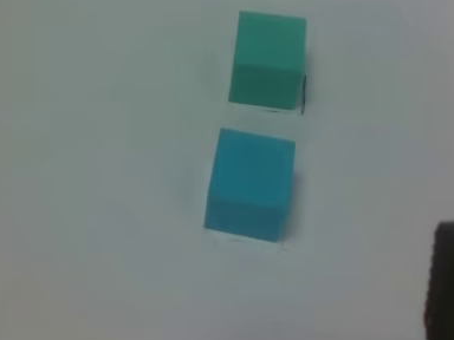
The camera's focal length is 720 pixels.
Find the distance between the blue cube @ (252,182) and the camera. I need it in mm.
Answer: 359 mm
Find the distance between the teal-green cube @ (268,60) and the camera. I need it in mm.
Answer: 409 mm
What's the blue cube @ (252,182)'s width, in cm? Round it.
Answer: 4 cm
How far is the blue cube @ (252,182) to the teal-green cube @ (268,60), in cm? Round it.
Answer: 8 cm
